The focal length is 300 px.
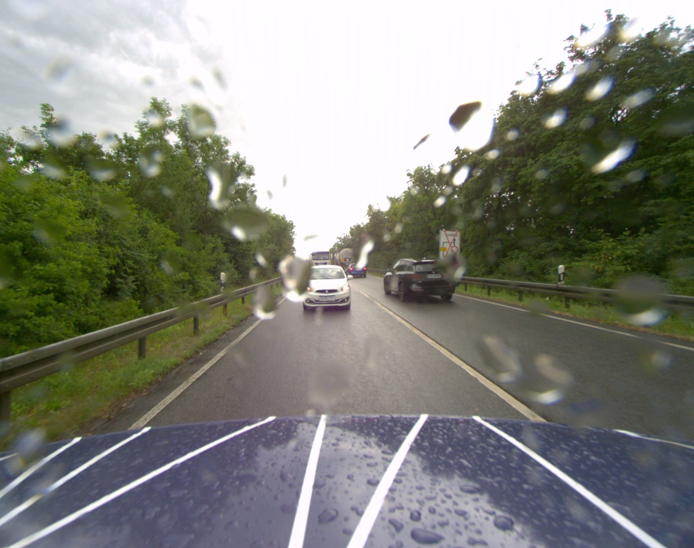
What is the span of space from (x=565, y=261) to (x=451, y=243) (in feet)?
21.7

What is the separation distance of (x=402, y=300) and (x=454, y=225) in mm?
23735

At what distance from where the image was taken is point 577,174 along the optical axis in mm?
11534

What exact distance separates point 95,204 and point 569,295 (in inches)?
533

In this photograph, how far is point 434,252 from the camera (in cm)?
2998

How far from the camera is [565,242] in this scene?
12.7 meters

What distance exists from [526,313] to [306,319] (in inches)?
262

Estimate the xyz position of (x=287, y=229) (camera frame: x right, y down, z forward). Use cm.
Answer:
(-982, -726, 4703)

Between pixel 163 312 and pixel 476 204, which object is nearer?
pixel 163 312

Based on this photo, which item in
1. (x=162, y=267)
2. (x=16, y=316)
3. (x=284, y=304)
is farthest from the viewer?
(x=284, y=304)

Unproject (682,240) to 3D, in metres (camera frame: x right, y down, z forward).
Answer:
(9.31, -0.96, 9.03)

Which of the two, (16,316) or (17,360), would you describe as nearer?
(16,316)

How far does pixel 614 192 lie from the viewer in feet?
40.1

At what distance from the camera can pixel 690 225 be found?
29.2ft

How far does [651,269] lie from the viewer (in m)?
9.55

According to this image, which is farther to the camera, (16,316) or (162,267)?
(162,267)

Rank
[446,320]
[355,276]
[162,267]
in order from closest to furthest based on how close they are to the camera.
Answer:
[446,320] < [162,267] < [355,276]

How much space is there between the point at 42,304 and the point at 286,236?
4438 cm

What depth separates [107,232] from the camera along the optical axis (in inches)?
299

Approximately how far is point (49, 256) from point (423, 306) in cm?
1016

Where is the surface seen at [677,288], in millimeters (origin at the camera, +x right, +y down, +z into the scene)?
(7791, 342, 7689)

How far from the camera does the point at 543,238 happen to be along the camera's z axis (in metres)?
15.2

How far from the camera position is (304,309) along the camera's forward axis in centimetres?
979
